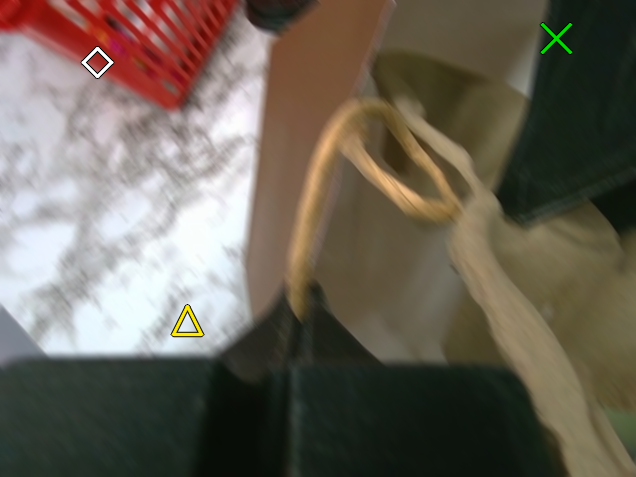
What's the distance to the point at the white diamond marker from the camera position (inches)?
13.2in.
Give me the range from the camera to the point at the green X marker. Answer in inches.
3.8in.
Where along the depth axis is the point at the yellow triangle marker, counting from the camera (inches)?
17.7in.
